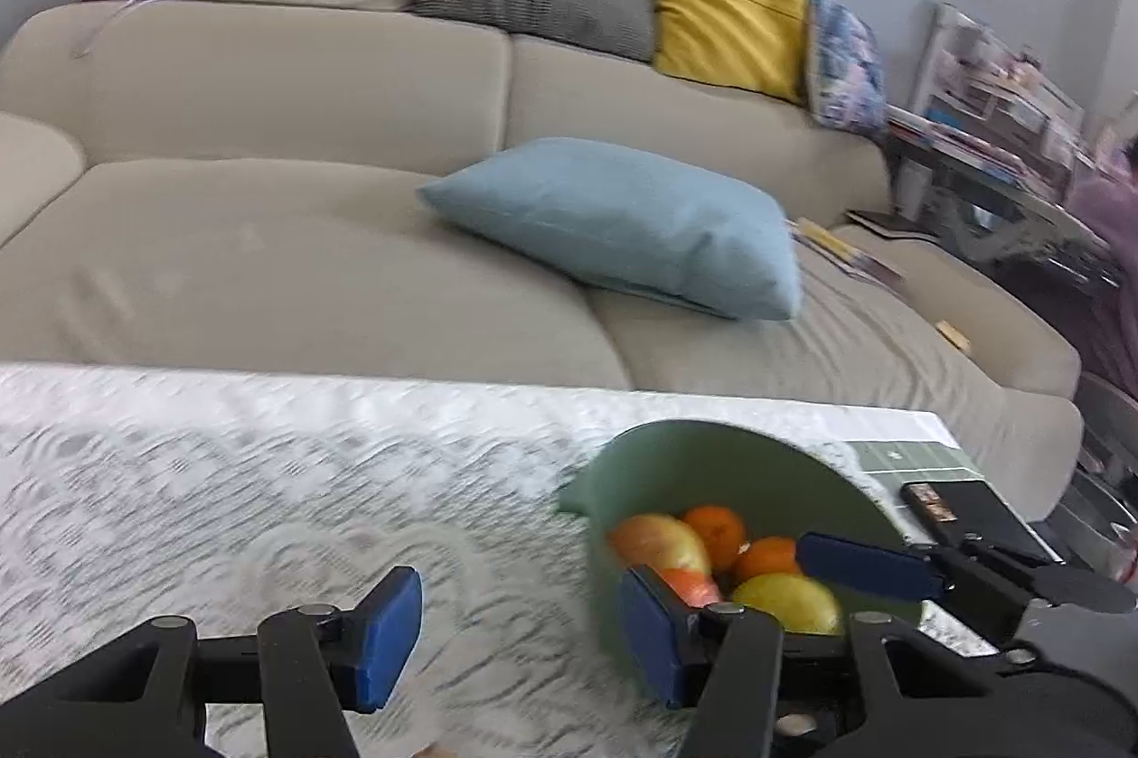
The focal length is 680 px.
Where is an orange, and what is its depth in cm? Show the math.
Location: (719, 528)
Edges: (704, 505), (736, 559)
Apparent size = √((736 − 704)² + (559 − 505)²) = 63 px
Real size ≈ 3.9 cm
Distance = focal length × real size ÷ apparent size = 680 × 3.9 ÷ 63 = 42.1 cm
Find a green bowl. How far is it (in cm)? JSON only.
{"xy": [669, 466], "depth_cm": 40.8}
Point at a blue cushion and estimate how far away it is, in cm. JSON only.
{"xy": [618, 218], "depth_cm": 73.4}
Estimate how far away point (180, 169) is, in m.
0.866
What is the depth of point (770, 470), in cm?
41.5
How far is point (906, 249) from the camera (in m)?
1.249
